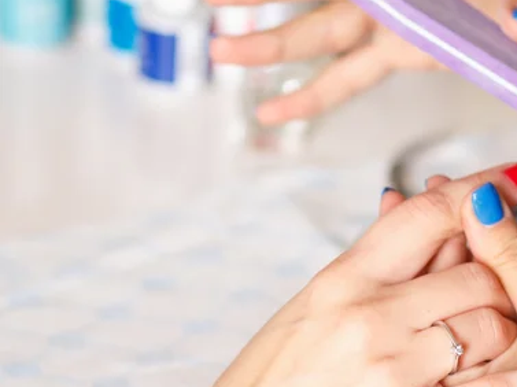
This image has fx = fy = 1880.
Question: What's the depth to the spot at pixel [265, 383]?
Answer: 62.6 centimeters.

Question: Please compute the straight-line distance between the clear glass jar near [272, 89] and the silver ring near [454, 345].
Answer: 28.0 centimeters.

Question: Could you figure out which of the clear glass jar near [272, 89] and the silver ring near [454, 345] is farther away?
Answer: The clear glass jar.

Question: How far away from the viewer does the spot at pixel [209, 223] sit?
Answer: 78.3 centimeters.

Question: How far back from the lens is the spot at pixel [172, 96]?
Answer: 89.9 centimeters.

